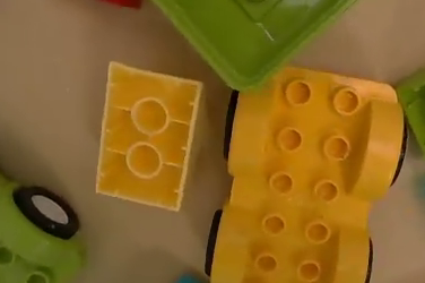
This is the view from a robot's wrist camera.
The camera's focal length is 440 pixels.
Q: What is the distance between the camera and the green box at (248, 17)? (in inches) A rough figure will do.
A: ~6 inches
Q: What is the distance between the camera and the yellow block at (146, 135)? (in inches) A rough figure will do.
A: ~6 inches
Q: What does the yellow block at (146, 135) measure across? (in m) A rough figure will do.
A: ~0.03 meters
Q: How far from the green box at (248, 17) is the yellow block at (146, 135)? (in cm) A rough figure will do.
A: ~5 centimeters
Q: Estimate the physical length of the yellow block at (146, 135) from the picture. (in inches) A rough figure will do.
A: ~2 inches
